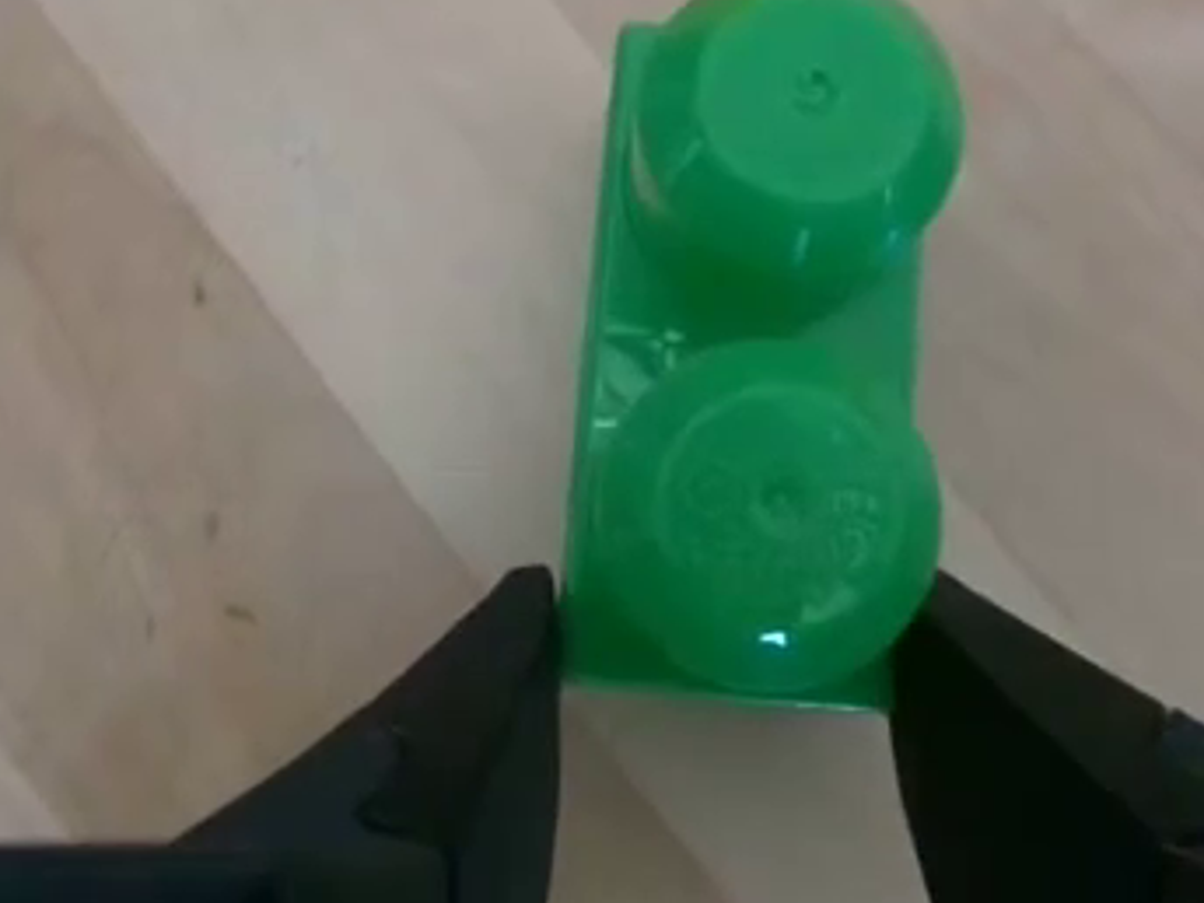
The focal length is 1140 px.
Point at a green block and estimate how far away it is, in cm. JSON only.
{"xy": [754, 477], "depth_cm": 8.7}
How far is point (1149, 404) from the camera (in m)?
0.127
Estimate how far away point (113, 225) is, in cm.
12.4
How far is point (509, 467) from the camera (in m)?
0.122
